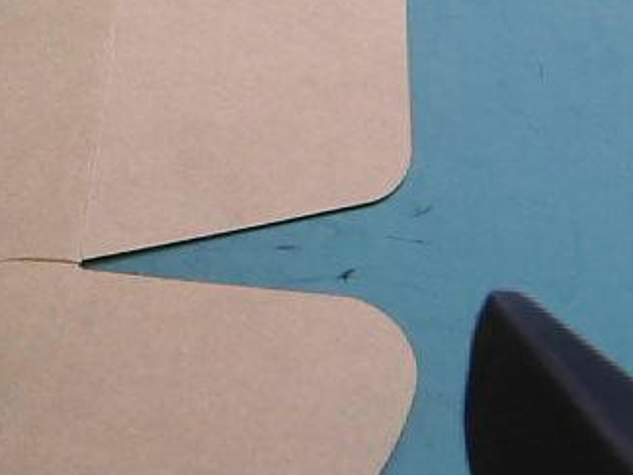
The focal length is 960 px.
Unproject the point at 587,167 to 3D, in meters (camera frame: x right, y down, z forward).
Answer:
(0.085, -0.023, 0.317)

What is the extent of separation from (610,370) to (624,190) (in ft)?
0.72

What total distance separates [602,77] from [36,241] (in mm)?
195

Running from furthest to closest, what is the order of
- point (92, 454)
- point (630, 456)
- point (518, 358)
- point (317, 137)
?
point (317, 137) > point (92, 454) > point (518, 358) > point (630, 456)

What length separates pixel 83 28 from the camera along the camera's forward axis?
31.5 centimetres

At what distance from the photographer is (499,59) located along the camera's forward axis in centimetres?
33.3

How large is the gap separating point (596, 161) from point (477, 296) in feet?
0.21

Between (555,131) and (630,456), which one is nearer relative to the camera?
(630,456)

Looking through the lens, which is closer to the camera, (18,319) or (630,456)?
(630,456)

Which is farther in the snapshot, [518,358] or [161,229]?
[161,229]

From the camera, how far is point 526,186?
31.0 centimetres

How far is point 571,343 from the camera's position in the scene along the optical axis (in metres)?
0.11

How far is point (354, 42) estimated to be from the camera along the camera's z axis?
328 mm

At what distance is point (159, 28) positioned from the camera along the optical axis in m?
0.32

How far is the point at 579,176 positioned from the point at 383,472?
0.376ft

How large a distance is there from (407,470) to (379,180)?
8.6cm

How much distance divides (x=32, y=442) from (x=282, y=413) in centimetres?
6.5

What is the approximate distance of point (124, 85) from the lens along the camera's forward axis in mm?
307

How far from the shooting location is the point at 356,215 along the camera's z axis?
298 mm

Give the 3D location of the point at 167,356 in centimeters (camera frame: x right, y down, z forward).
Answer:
(-4.1, 3.2, 26.7)

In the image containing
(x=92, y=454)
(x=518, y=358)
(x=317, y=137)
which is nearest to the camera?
(x=518, y=358)

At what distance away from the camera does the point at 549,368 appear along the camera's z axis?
104 millimetres

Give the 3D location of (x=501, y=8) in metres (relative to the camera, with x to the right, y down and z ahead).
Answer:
(0.065, -0.081, 0.345)
